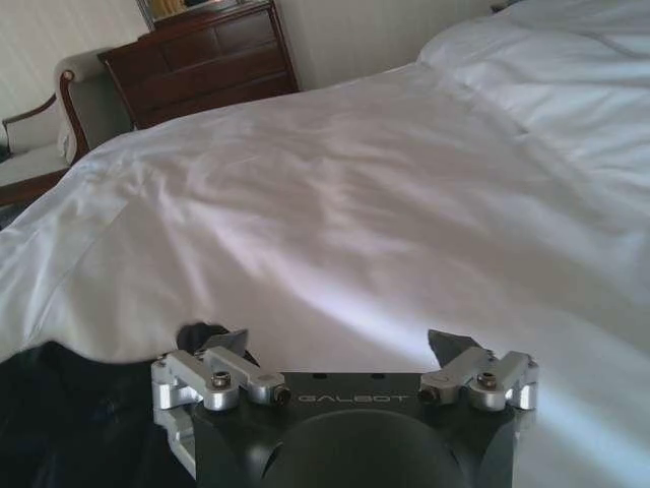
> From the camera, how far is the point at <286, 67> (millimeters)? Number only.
2552
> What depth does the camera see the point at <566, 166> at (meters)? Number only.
0.482
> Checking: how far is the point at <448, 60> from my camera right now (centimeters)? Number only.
98.3
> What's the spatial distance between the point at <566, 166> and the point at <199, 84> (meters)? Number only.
2.559
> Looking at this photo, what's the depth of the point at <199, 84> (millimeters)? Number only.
2591
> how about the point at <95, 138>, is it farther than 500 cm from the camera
No.
